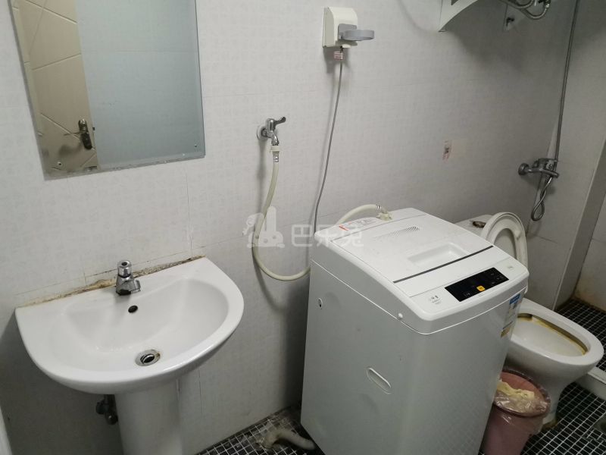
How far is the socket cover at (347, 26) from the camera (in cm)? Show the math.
Edges: (322, 32), (373, 31)
Physical size ≈ 15.2 cm
Size in pixels = sqrt((373 - 322)^2 + (32 - 31)^2) = 51 px
Focal length ≈ 460 px
Depth = focal length * physical size / size in pixels = 460 * 15.2 / 51 = 137.1 cm
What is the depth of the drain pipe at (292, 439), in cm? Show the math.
Edges: (262, 442), (315, 445)
Physical size ≈ 20.4 cm
Size in pixels = sqrt((315 - 262)^2 + (445 - 442)^2) = 53 px
Depth = focal length * physical size / size in pixels = 460 * 20.4 / 53 = 177.1 cm
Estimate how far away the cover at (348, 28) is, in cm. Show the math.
Edges: (322, 32), (373, 31)
Physical size ≈ 15.2 cm
Size in pixels = sqrt((373 - 322)^2 + (32 - 31)^2) = 51 px
Depth = focal length * physical size / size in pixels = 460 * 15.2 / 51 = 137.1 cm
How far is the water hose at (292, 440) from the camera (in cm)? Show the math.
Edges: (262, 440), (314, 442)
Physical size ≈ 19.8 cm
Size in pixels = sqrt((314 - 262)^2 + (442 - 440)^2) = 52 px
Depth = focal length * physical size / size in pixels = 460 * 19.8 / 52 = 175.2 cm
